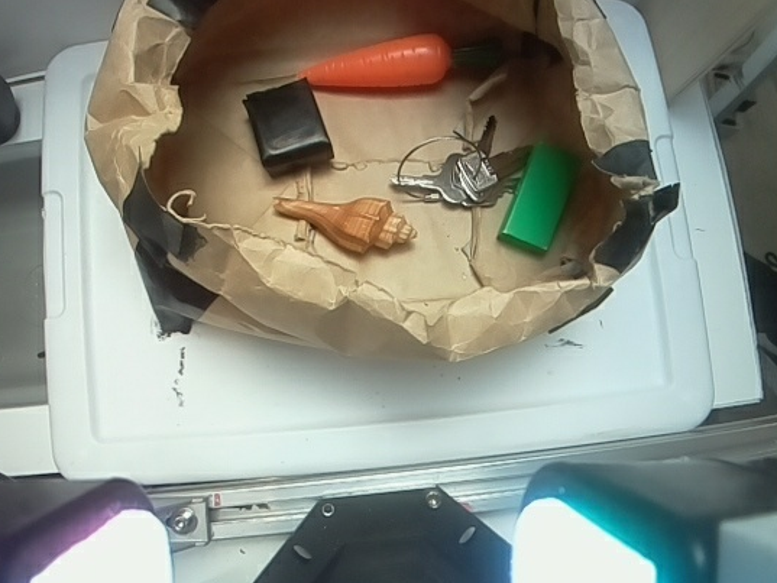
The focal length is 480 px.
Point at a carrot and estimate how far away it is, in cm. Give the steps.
Location: (379, 61)
Endpoints: (302, 74), (452, 57)
Apparent size = sqrt((452 - 302)^2 + (74 - 57)^2) = 151 px
True size: about 9.3 cm
Distance from the camera = focal length * true size / apparent size = 480 * 9.3 / 151 = 29.6 cm
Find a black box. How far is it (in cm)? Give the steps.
Location: (288, 128)
Endpoints: (276, 88), (300, 167)
Apparent size = sqrt((300 - 276)^2 + (167 - 88)^2) = 83 px
True size: about 5.0 cm
Distance from the camera = focal length * true size / apparent size = 480 * 5.0 / 83 = 28.9 cm
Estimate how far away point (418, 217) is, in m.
0.297
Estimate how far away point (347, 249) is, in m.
0.292
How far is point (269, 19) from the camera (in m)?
0.283
